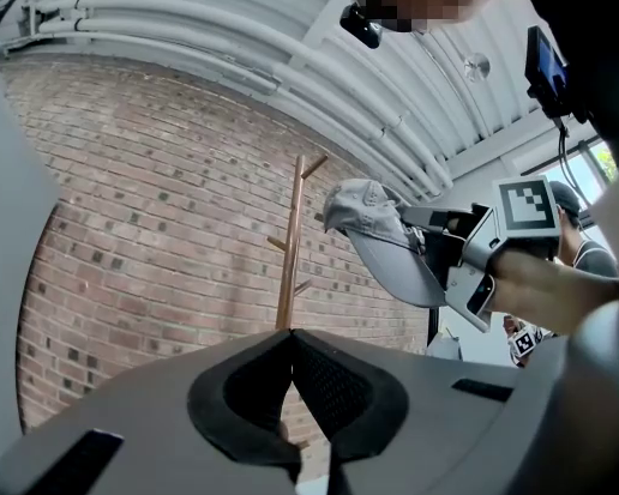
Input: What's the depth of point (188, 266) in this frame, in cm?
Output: 55.5
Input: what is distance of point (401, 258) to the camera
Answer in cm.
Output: 21.0
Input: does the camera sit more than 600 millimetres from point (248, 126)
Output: Yep
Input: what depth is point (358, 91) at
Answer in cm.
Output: 91.0
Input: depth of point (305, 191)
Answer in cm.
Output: 98.3
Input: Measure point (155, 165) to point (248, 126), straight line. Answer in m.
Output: 0.571
